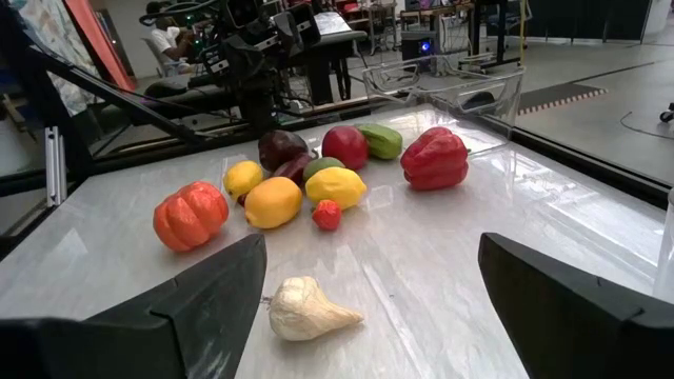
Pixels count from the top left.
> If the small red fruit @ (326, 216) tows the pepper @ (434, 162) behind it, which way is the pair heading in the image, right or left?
left
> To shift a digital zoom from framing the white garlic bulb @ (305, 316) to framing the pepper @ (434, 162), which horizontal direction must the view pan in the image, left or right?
right
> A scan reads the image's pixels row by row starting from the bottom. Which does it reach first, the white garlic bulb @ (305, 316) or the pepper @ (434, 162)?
the white garlic bulb
